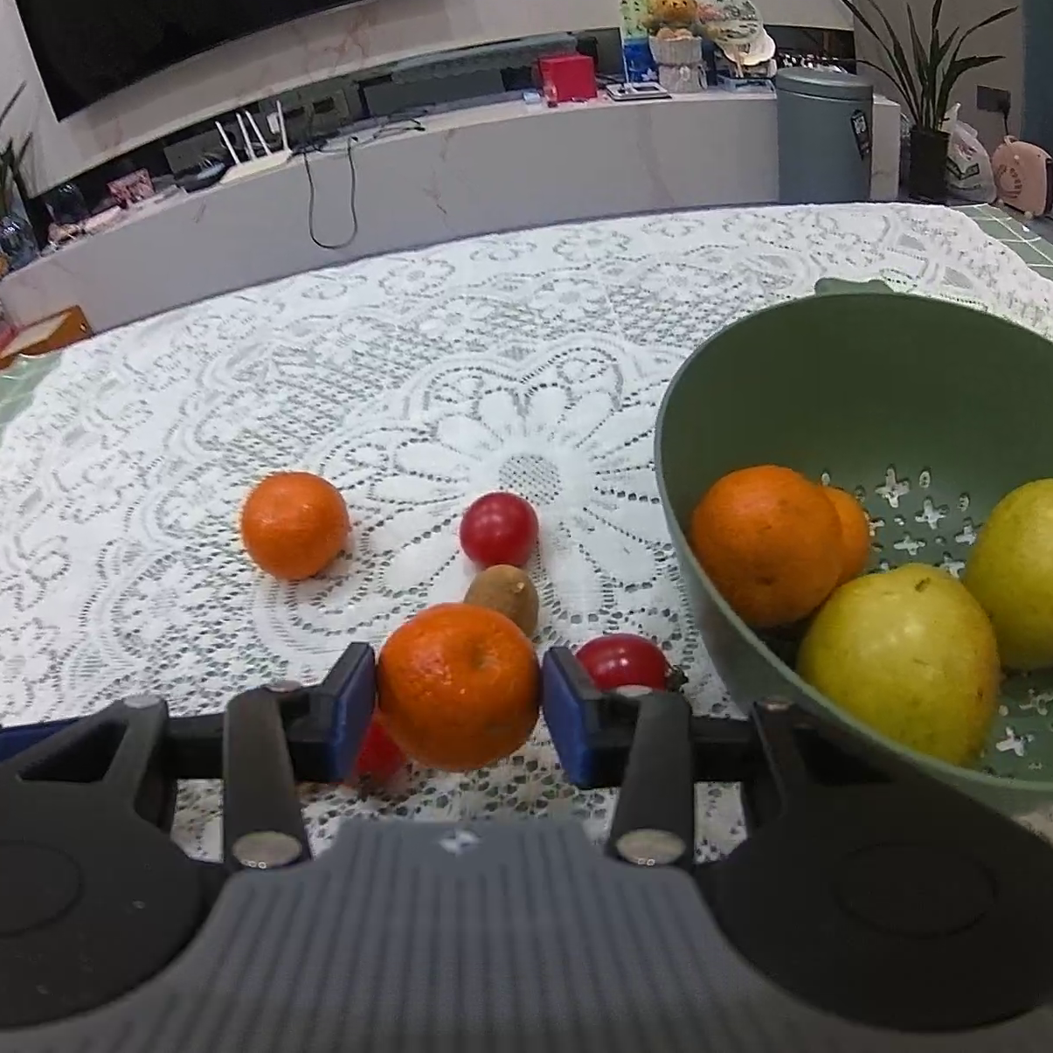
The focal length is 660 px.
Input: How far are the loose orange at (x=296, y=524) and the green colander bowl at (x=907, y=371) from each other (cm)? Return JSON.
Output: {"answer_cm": 25.6}
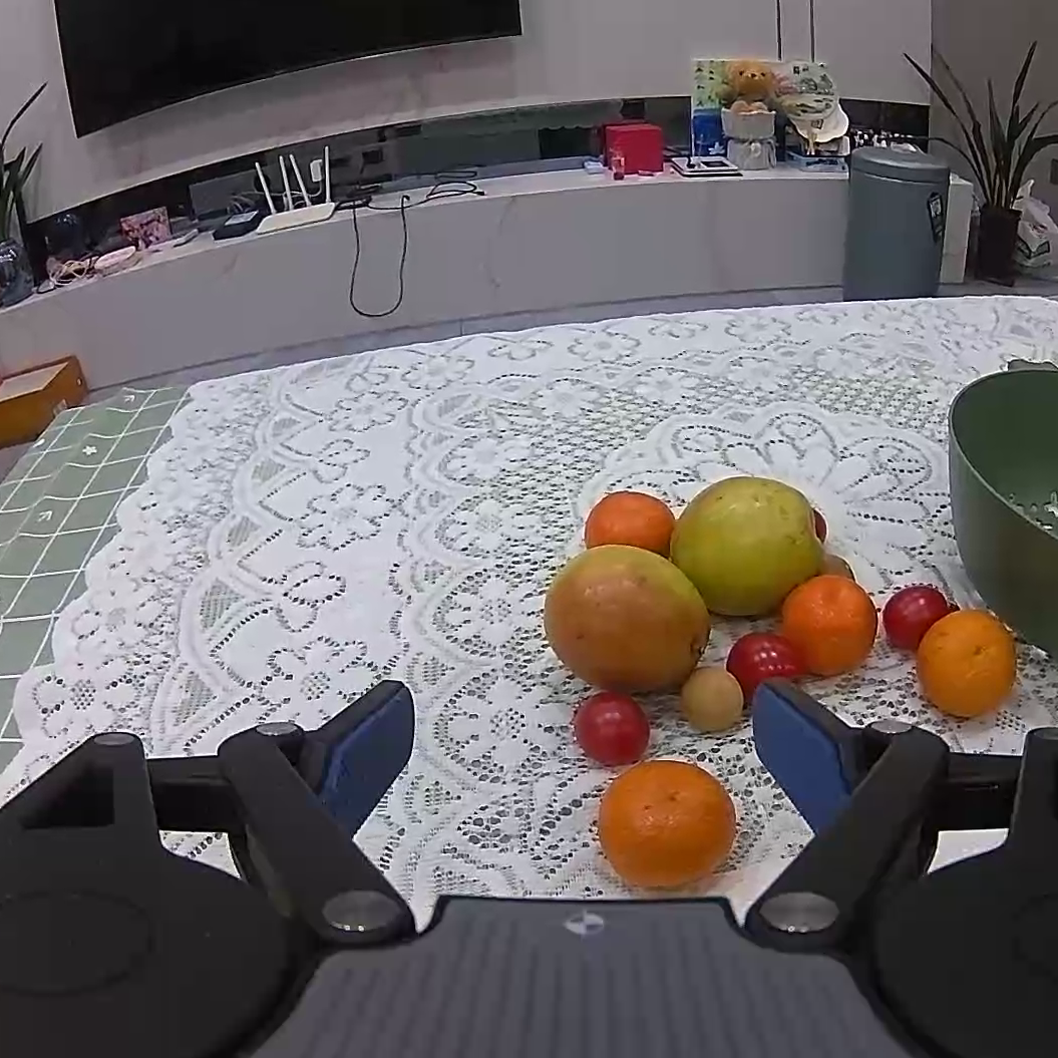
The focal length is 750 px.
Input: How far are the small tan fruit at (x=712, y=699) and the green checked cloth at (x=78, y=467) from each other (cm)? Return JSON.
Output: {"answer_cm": 55.6}
